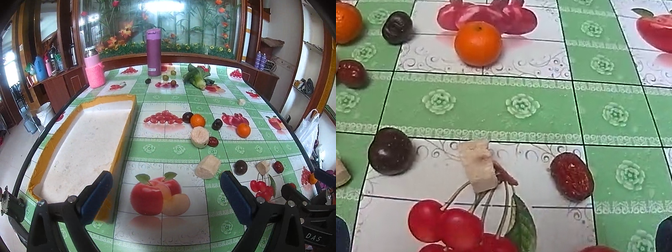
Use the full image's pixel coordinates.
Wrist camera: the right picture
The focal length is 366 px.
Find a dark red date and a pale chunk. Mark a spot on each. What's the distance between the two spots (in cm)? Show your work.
Dark red date: pixel (571, 176), depth ≈ 19.6 cm
Pale chunk: pixel (476, 166), depth ≈ 18.7 cm
Gap across the image ≈ 5.2 cm
Depth gap = 19.6 − 18.7 = 0.9 cm
Distance = √(gap across the image² + depth gap²) = √(5.2² + 0.9²) = 5.3 cm
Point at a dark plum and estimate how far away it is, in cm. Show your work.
Position in the image: (392, 150)
Opposite edges: (381, 174), (403, 131)
Size in the image = √((403 − 381)² + (174 − 131)²) = 48 px
Real size ≈ 2.8 cm
Depth = focal length × real size ÷ size in the image = 366 × 2.8 ÷ 48 = 21.3 cm
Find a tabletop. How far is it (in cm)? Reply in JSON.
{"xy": [521, 83], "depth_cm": 26.5}
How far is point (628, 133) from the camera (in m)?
0.24
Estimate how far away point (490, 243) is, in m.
0.18
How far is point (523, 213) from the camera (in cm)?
19.7
